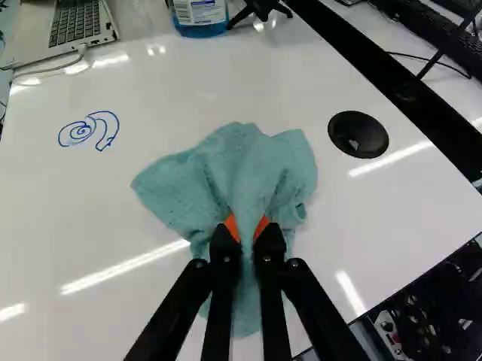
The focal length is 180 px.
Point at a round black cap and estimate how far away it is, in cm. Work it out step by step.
Position in the image: (359, 134)
Edges: (329, 120), (386, 148)
Apparent size = √((386 − 329)² + (148 − 120)²) = 64 px
True size ≈ 8.9 cm
Depth = focal length × true size / apparent size = 180 × 8.9 / 64 = 25.0 cm
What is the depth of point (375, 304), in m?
0.178
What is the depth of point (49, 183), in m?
0.222
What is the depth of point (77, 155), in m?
0.240
